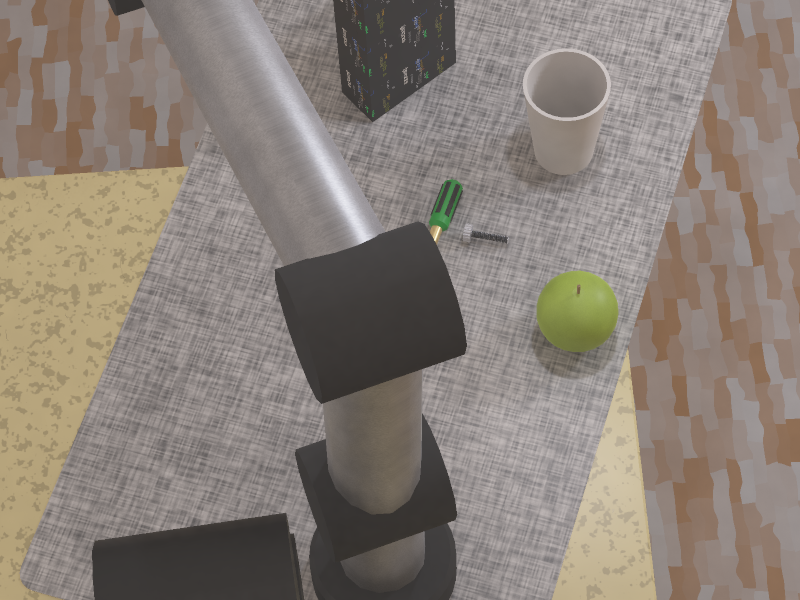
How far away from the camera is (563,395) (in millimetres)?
1822

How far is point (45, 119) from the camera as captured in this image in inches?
106.29

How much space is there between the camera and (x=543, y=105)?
1908mm

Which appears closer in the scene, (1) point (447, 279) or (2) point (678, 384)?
(1) point (447, 279)

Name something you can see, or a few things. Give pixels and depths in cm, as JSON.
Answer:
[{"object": "bolt", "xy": [481, 235], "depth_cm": 188.3}]

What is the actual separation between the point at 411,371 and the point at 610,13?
2.322 ft

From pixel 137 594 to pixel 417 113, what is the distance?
0.733m

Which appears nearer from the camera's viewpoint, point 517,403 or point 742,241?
point 517,403

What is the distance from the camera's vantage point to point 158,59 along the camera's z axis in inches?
107.69

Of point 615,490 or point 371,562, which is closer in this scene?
point 371,562

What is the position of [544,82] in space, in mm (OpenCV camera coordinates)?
(113, -170, 1888)

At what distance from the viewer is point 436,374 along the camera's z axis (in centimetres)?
183.4

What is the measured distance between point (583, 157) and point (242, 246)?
278 mm

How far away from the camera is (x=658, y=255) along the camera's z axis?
2585mm

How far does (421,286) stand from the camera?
4.383 ft

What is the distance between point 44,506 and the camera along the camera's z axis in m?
1.791

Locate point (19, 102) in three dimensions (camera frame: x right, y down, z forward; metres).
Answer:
(-0.429, -0.222, 2.712)

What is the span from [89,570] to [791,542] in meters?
0.900
